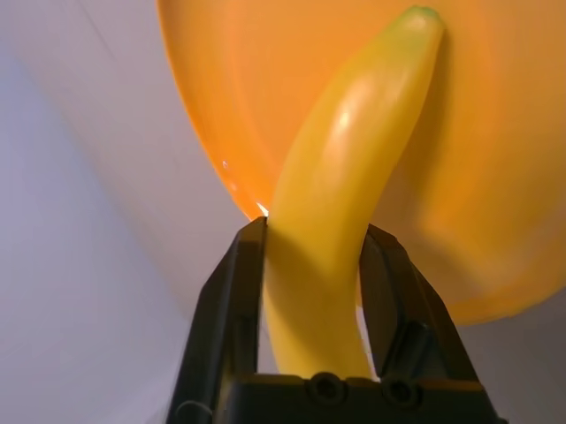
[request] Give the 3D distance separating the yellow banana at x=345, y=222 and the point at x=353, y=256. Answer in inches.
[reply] 0.5
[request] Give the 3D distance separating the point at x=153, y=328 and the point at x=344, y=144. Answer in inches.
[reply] 22.7
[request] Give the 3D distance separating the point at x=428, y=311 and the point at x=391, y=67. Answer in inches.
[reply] 2.4
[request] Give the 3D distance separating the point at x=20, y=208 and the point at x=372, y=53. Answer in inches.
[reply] 22.8
